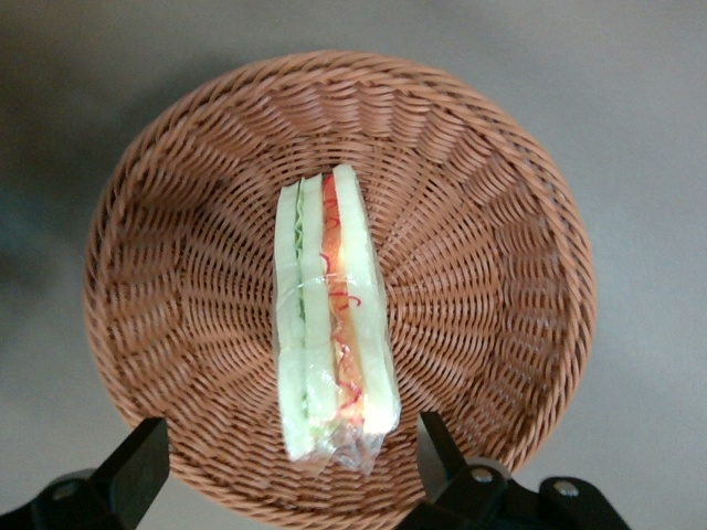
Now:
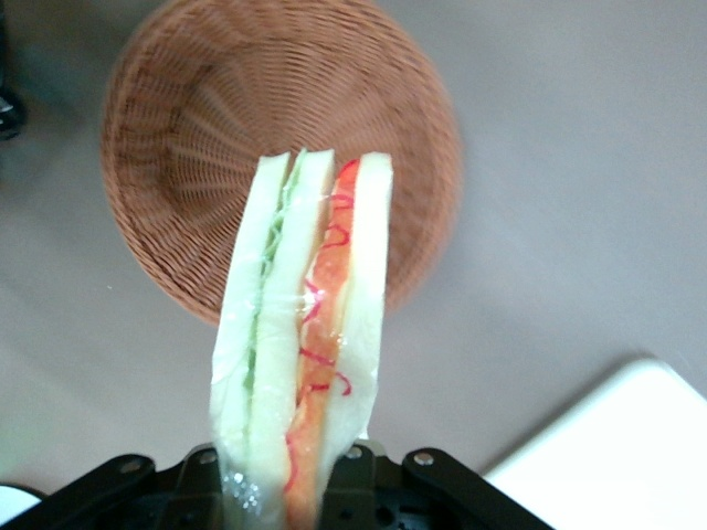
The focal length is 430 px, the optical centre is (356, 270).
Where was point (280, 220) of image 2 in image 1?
moved
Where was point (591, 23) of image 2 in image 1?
out of view
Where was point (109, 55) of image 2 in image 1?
[84, 182]
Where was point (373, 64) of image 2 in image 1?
[448, 154]
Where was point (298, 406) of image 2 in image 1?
moved
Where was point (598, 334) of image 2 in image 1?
out of view
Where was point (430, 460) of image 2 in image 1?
on the gripper
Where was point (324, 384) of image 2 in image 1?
moved
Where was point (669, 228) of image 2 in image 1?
out of view
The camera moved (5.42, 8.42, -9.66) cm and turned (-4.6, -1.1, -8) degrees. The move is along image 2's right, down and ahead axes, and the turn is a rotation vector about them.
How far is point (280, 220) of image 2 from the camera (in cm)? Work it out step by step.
Same point in image 1: it moved, so can't triangulate
Depth by eye ≈ 13.5 cm
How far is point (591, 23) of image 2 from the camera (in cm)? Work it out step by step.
Same point in image 1: out of view, so can't triangulate
Depth by eye ≈ 33.9 cm
